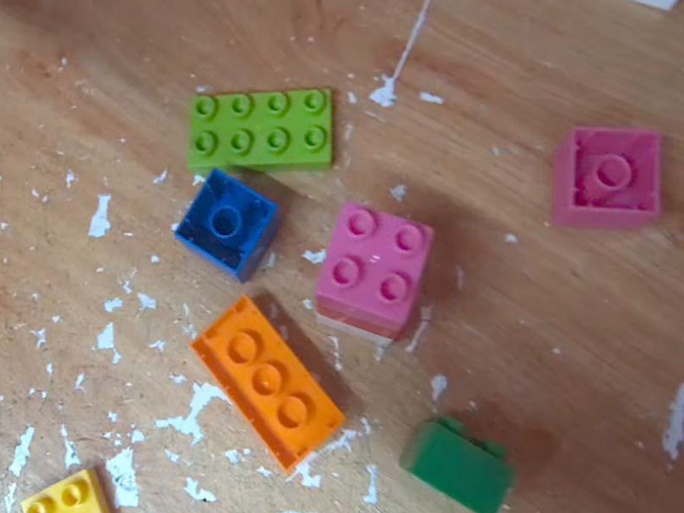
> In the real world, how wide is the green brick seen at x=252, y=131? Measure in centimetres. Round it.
3
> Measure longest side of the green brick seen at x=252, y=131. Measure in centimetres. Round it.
6
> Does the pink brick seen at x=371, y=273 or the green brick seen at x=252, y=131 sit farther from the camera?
green brick
